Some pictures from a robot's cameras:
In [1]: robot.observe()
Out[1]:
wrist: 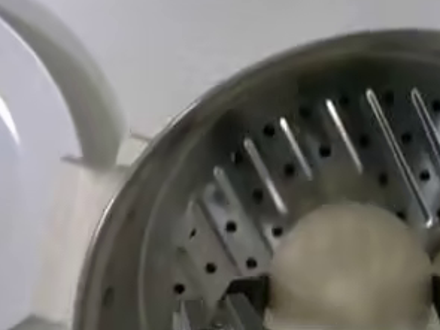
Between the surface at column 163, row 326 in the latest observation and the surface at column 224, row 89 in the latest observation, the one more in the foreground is the surface at column 224, row 89 in the latest observation.
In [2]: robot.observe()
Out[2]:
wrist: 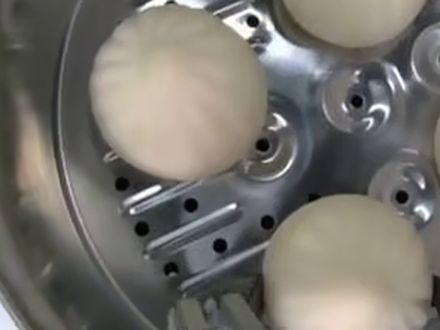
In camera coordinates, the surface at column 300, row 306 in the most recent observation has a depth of 21 centimetres.
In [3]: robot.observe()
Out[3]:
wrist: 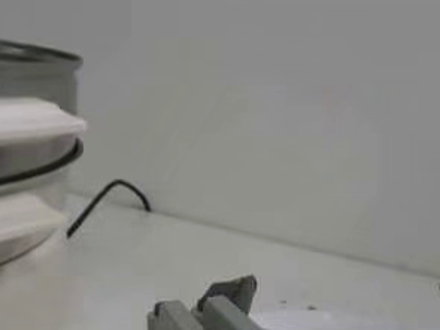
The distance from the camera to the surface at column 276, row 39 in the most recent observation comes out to 61 centimetres.
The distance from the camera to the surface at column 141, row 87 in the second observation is 20 centimetres.
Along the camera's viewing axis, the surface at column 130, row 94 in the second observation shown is 20 centimetres out.
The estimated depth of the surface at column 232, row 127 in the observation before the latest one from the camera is 20 centimetres.
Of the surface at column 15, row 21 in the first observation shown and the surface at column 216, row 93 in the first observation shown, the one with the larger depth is the surface at column 15, row 21 in the first observation shown.
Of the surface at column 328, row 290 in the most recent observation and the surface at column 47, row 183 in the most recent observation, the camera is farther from the surface at column 328, row 290 in the most recent observation.
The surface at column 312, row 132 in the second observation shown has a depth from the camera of 24 centimetres.
